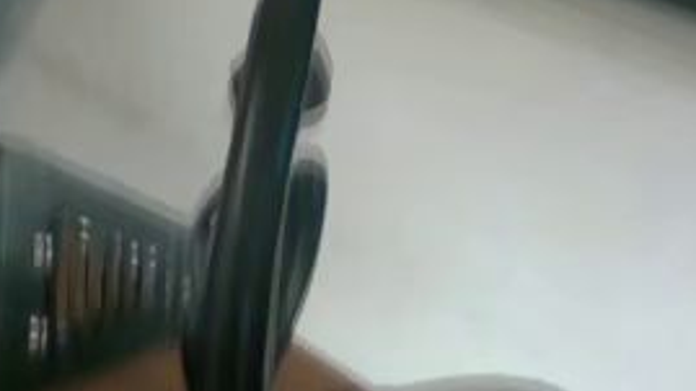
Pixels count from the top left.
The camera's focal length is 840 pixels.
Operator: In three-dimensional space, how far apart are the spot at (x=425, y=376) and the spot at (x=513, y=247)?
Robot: It comes to 15.2 centimeters.
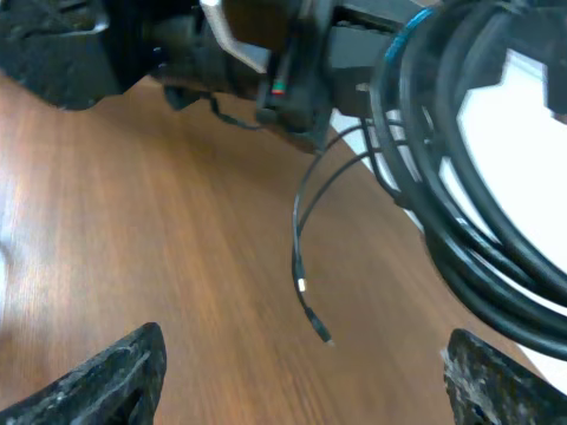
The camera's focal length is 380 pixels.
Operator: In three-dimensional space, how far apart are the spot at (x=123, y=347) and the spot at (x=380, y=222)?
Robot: It comes to 75.7 centimeters.
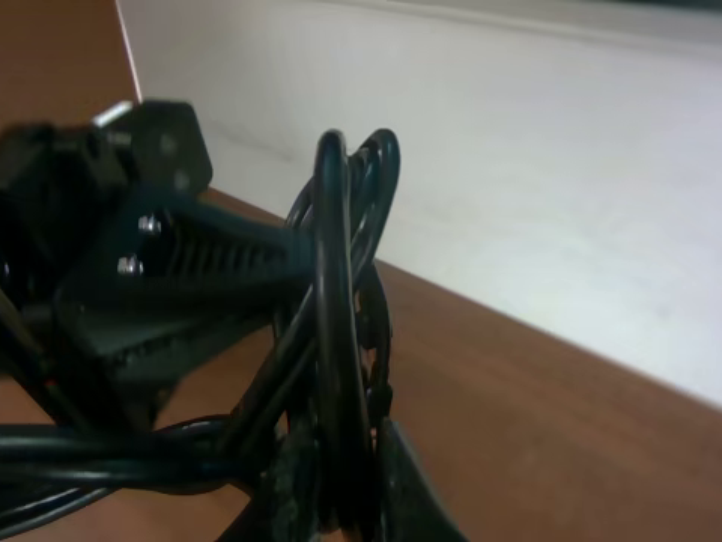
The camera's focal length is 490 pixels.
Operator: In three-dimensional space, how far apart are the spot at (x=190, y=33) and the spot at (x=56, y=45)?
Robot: It comes to 23.0 centimeters.
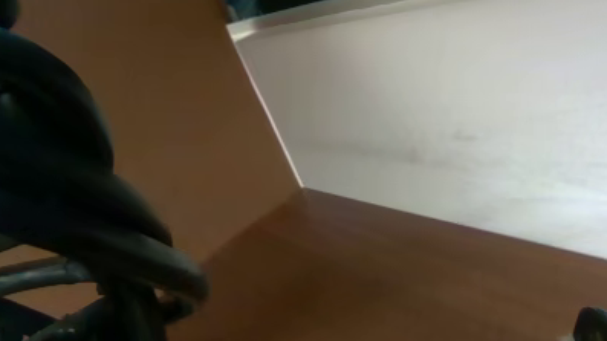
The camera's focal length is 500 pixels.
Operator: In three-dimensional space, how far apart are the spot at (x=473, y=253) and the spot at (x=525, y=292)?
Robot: It comes to 11.6 centimeters.
